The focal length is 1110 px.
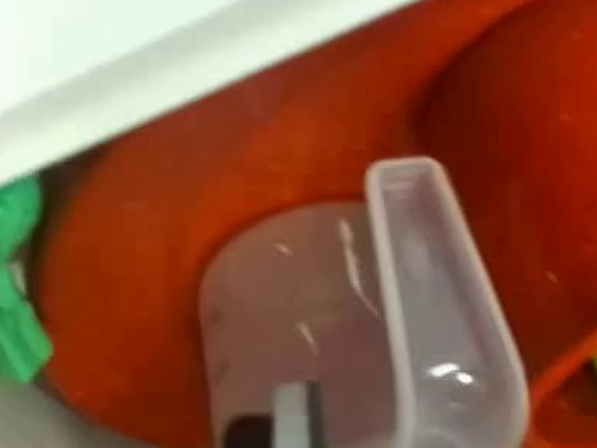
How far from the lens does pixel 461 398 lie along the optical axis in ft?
0.72

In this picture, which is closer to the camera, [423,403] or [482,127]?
[423,403]

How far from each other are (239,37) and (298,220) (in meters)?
0.11

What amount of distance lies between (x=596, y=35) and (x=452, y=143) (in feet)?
0.13

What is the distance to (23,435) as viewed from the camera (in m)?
0.30

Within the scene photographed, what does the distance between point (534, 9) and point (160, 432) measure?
0.573 ft

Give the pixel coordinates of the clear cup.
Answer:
[452, 347]

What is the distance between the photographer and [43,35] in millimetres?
200

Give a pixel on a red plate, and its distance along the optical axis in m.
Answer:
(141, 301), 0.288 m

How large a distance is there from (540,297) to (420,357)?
3.0cm

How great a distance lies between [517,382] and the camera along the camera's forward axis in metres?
0.22

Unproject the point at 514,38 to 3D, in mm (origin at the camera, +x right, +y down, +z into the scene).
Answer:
(48, -40, 249)

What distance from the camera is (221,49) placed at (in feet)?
0.63

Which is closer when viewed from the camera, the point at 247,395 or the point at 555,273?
the point at 555,273

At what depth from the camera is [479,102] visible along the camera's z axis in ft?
0.83

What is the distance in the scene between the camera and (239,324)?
11.23 inches

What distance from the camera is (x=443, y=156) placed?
0.26 meters

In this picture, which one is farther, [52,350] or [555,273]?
[52,350]

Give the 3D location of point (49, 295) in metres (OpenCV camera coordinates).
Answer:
(-0.058, 0.017, 0.258)
